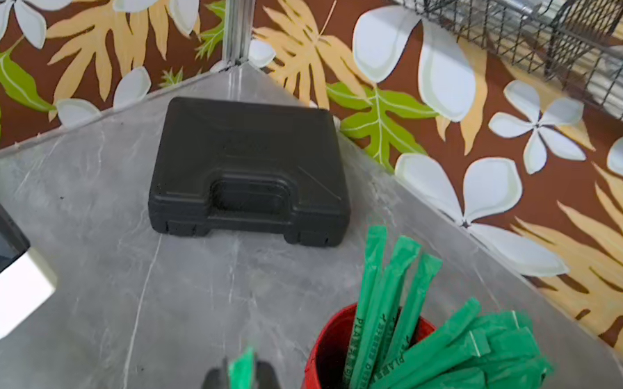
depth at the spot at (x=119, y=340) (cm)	46.3
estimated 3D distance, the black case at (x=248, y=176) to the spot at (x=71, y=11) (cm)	33.6
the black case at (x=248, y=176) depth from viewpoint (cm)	55.3
